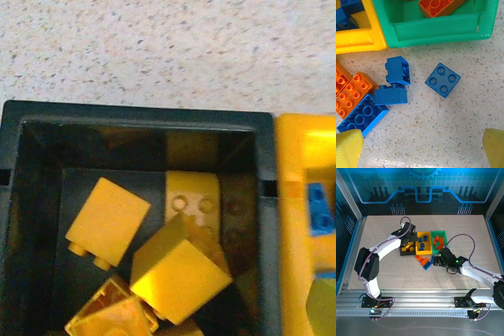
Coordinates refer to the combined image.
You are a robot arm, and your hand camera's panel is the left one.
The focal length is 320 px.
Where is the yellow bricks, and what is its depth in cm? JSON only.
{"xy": [178, 271], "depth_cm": 14.8}
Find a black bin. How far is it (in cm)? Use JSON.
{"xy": [6, 226], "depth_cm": 12.7}
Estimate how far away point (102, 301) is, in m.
0.153
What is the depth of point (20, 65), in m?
0.228
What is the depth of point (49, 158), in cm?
17.8
